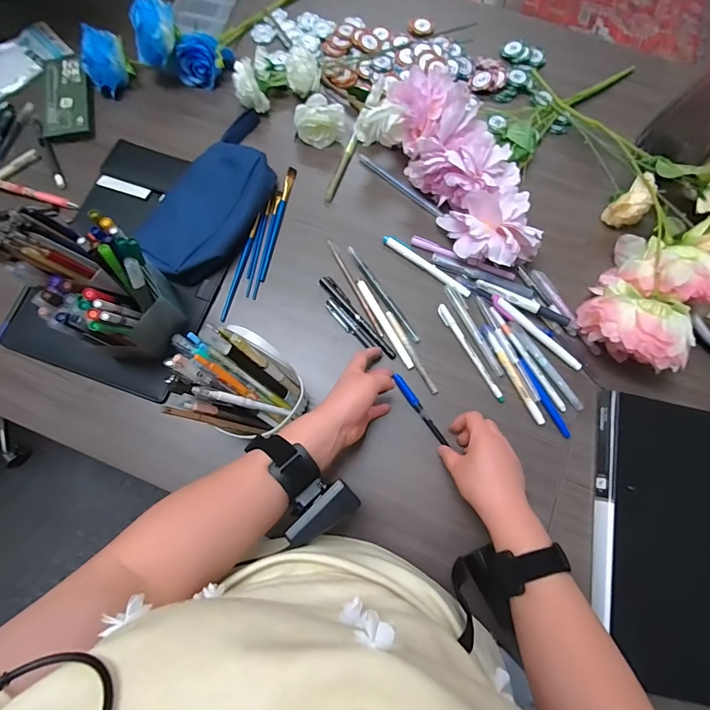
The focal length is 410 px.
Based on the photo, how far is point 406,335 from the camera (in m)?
0.52

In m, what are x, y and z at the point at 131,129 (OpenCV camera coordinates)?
(-0.358, -0.361, 0.651)

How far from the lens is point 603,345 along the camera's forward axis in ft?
1.69

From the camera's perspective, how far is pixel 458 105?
0.52 meters

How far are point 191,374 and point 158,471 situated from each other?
19.0cm

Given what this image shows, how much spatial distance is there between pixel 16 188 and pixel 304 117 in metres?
0.42

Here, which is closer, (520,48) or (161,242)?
(161,242)

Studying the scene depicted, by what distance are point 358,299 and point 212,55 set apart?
0.43m

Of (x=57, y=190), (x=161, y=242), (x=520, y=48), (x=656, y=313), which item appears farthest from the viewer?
(x=520, y=48)

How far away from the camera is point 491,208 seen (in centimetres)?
50.6

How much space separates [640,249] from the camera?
50.9 centimetres

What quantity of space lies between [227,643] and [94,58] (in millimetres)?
753

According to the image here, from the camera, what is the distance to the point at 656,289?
481mm

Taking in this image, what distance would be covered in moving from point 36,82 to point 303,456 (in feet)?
2.38

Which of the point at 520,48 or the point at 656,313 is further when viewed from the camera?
the point at 520,48

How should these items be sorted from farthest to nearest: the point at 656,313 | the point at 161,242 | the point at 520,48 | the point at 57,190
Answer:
the point at 520,48 → the point at 57,190 → the point at 161,242 → the point at 656,313

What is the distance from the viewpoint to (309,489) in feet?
1.21

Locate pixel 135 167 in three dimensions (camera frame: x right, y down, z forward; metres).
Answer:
(-0.333, -0.284, 0.616)

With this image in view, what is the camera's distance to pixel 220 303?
0.54 metres

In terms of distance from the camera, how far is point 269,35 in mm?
657

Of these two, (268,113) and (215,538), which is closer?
(215,538)

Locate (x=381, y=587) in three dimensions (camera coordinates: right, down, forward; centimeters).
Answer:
(2.0, 17.8, 31.1)

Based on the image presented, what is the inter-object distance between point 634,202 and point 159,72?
0.71 metres
